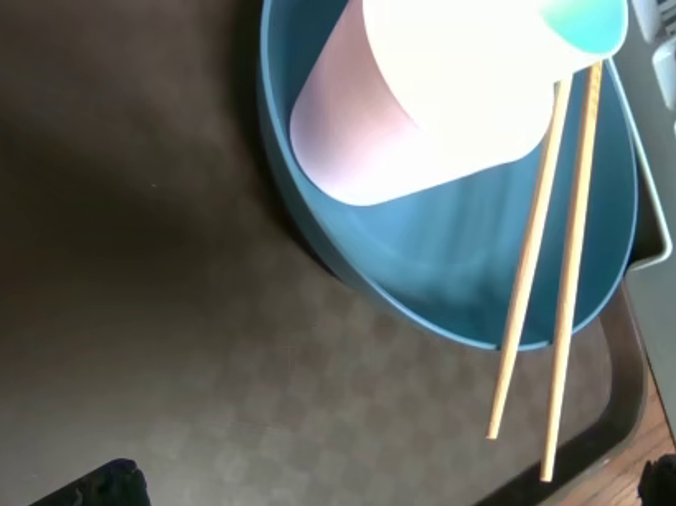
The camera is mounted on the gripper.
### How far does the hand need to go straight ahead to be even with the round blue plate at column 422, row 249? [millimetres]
165 mm.

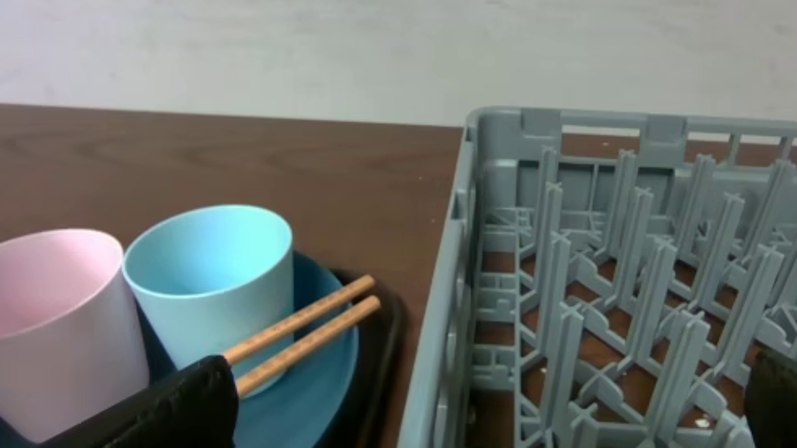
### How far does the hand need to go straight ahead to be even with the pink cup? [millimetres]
97 mm.

